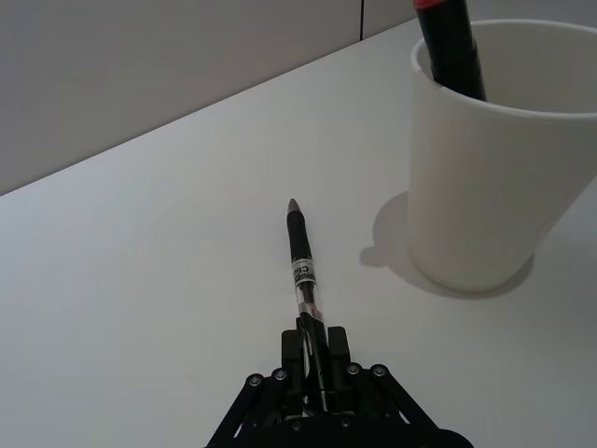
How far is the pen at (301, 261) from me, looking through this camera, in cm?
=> About 22.3cm from the camera.
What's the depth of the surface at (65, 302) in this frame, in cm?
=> Somewhere near 22.4cm.
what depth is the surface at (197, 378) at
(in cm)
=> Roughly 19.3cm from the viewpoint.
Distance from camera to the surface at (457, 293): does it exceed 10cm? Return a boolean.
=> true
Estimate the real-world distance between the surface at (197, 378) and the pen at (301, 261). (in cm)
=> Roughly 8.6cm in a straight line.
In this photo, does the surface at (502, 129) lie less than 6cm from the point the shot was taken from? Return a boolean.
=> false
